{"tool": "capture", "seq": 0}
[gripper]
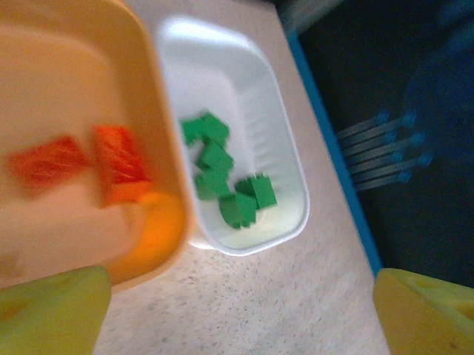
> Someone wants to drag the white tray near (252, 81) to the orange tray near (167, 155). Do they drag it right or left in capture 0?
left
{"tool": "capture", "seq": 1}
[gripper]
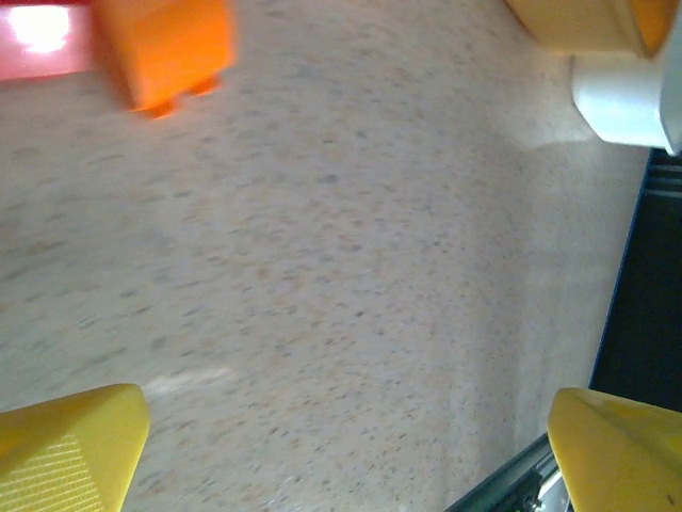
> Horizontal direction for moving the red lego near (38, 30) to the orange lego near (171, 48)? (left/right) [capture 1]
right
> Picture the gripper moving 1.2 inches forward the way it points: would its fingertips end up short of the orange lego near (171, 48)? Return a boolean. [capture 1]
true
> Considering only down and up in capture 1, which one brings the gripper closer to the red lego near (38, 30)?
up
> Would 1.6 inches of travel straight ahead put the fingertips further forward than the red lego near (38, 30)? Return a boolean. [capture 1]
true
